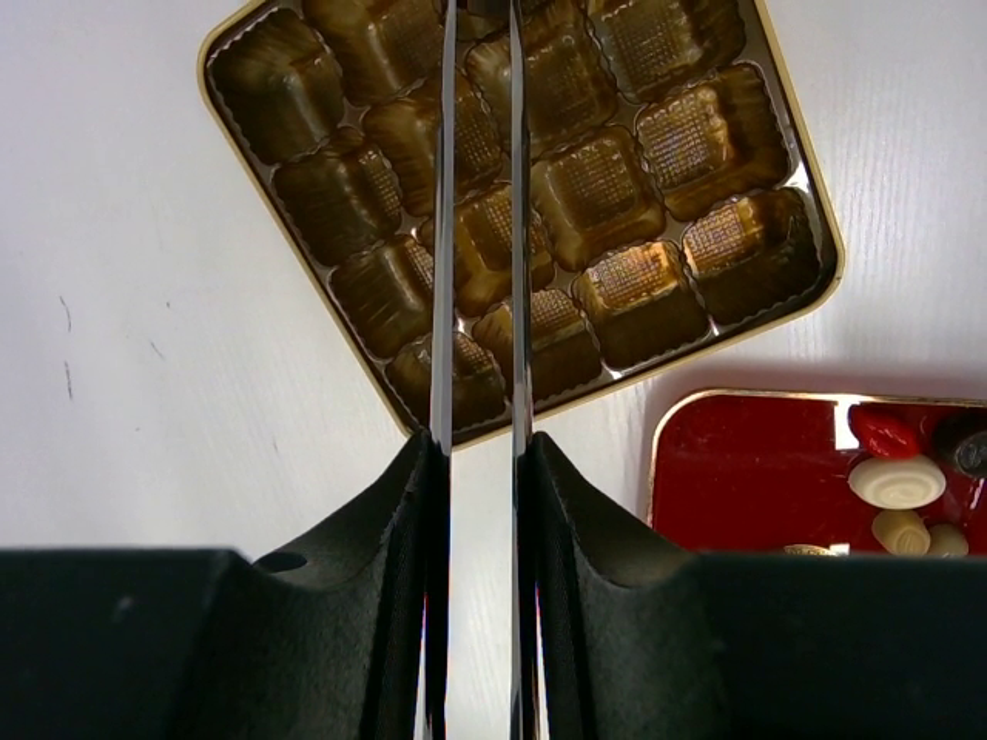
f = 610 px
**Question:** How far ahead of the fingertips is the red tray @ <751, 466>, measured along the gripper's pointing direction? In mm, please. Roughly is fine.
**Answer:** 73 millimeters

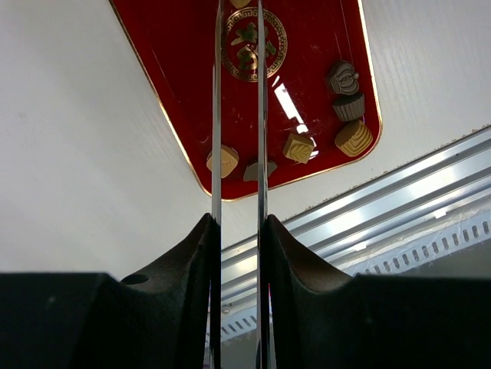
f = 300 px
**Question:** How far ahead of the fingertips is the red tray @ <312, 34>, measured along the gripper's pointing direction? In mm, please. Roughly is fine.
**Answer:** 160 millimeters

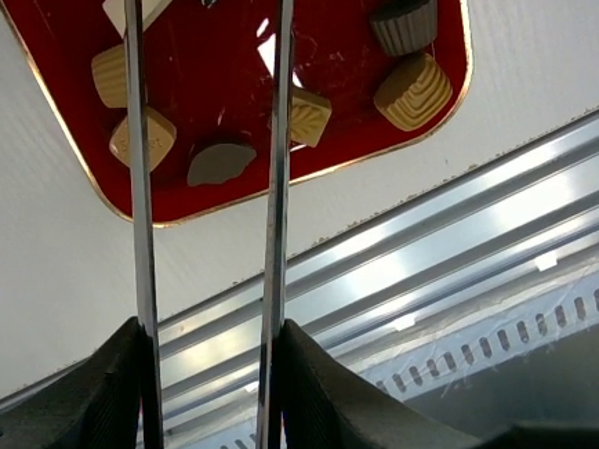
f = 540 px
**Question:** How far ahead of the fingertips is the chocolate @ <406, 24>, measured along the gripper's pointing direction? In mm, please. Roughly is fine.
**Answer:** 125 millimeters

